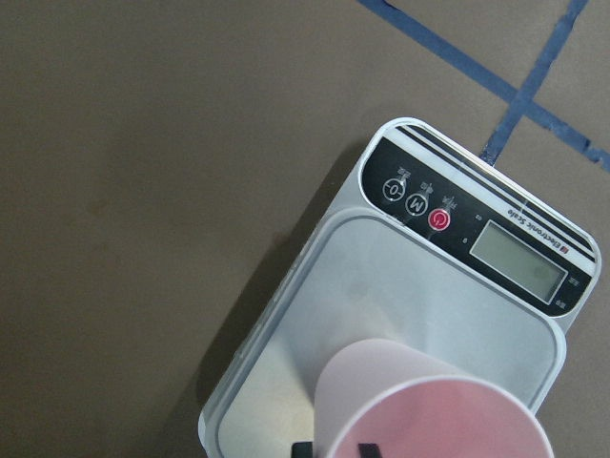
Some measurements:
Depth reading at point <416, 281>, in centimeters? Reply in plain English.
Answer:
22.2 cm or so.
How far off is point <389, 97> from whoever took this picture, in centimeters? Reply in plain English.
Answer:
Its depth is about 25.1 cm.
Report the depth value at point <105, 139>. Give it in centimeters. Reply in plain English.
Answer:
Maybe 23.8 cm.
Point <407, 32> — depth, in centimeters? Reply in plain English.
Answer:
Its depth is about 25.1 cm.
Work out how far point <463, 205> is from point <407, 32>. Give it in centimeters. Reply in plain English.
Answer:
Straight line: 10.3 cm.
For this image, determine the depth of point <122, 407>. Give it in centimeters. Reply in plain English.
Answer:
Roughly 24.3 cm from the viewpoint.
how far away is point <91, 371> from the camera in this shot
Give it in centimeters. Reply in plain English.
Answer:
It's roughly 24.1 cm from the lens.
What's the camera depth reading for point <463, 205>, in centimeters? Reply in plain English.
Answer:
About 23.6 cm from the camera.
